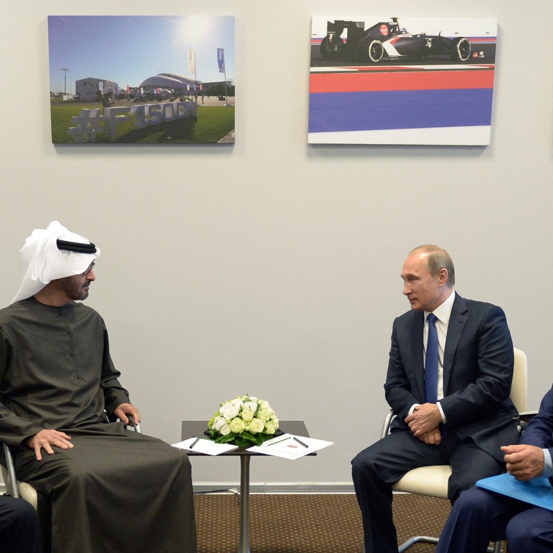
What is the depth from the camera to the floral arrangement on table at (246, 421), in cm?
343.4
